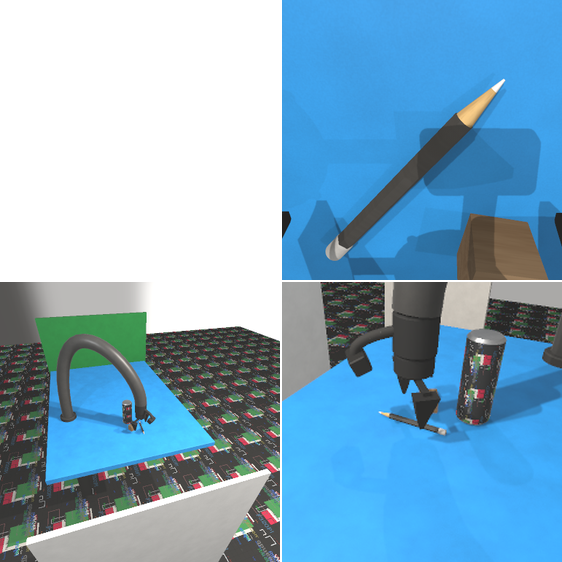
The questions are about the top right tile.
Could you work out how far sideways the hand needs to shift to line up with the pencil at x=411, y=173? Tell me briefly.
For the pencil at x=411, y=173: 0.6 centimetres to the left.
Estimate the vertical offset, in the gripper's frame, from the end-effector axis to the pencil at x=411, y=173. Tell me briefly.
Go 0.9 centimetres up.
